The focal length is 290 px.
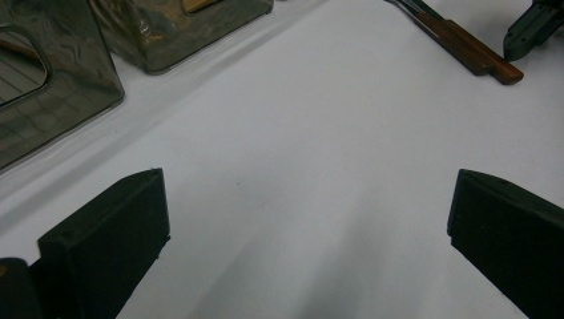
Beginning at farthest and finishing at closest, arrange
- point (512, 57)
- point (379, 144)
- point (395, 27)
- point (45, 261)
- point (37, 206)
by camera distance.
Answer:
point (395, 27) → point (512, 57) → point (379, 144) → point (37, 206) → point (45, 261)

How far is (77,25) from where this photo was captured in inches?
5.46

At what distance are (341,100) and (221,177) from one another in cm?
10.4

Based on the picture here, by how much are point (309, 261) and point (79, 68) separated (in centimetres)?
15.2

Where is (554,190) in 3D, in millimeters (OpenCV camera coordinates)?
(164, 19, 171)

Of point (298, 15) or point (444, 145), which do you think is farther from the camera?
point (298, 15)

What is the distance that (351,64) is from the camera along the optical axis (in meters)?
0.236

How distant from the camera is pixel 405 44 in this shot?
267 millimetres

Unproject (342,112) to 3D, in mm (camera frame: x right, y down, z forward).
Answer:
(42, -32, 197)

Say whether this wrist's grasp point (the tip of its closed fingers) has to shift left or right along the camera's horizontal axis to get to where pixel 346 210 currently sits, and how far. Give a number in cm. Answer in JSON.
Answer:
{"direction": "right", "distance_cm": 2.3}

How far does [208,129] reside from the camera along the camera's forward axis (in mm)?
174

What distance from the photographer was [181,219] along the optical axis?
13.6cm

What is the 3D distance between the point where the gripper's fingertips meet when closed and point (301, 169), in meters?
0.050

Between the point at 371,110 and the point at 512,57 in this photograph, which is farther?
the point at 512,57

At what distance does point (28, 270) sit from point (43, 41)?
5.04 inches

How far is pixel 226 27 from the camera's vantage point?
23.5 cm

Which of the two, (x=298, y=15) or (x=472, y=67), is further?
(x=298, y=15)

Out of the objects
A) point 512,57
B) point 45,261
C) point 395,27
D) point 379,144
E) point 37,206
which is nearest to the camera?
point 45,261

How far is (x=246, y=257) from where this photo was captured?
128mm

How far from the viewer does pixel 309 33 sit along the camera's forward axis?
26.1 centimetres

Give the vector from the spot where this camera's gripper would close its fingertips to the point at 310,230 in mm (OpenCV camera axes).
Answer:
(4, 28, 27)

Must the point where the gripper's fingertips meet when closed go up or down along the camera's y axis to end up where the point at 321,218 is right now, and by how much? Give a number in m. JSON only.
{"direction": "down", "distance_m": 0.023}

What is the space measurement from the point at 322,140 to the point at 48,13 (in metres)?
0.149

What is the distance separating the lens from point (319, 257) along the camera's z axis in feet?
0.432

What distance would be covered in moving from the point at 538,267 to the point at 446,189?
10.9 cm

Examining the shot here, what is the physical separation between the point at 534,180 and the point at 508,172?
0.048 feet

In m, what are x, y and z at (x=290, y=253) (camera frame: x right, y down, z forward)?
(0.005, 0.043, 0.131)
